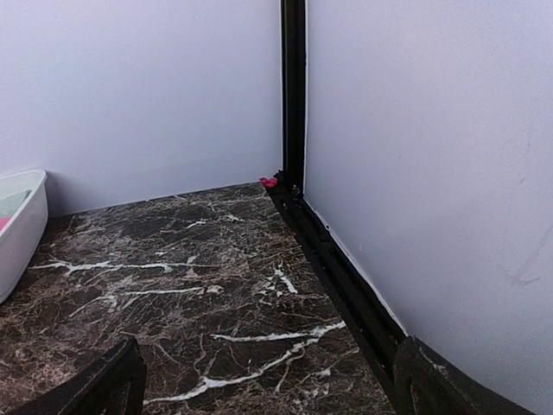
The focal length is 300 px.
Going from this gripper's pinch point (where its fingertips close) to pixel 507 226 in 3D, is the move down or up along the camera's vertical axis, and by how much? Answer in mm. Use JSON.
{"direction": "up", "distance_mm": 40}

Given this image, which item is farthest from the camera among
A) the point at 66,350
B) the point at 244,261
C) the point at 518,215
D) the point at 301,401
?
the point at 244,261

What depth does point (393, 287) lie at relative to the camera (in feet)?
0.966

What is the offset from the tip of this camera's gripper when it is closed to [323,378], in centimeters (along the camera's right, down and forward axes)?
(4.2, 7.8, 10.5)

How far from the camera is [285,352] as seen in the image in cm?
22.1

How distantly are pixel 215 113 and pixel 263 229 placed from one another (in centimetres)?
20.4

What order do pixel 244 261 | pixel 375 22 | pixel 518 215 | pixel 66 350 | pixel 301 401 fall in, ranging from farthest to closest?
pixel 244 261
pixel 375 22
pixel 66 350
pixel 301 401
pixel 518 215

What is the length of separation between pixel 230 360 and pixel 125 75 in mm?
398

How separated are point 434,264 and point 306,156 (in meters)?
0.298

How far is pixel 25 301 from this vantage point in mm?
253

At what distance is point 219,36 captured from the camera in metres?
0.386

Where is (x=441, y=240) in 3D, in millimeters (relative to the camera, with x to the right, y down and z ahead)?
(145, 27, 220)

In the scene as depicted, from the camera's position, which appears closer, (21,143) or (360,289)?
(360,289)

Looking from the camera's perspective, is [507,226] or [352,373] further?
[352,373]

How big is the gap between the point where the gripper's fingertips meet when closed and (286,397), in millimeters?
127

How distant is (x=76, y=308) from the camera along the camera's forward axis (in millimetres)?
254

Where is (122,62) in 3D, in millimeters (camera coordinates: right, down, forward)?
(-215, -213, 363)

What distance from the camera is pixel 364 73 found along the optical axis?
285 millimetres

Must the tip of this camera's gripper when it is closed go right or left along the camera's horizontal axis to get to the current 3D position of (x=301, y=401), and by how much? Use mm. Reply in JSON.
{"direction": "right", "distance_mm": 23}

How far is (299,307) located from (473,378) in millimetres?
174

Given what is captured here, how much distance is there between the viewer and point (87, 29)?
32.2 cm

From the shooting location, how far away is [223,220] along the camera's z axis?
38.8 cm

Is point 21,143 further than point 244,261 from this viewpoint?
Yes

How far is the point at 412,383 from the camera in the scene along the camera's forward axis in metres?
0.079

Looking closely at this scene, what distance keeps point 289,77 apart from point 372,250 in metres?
0.281

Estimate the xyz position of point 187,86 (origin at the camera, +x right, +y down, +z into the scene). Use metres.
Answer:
(-0.123, -0.183, 0.410)
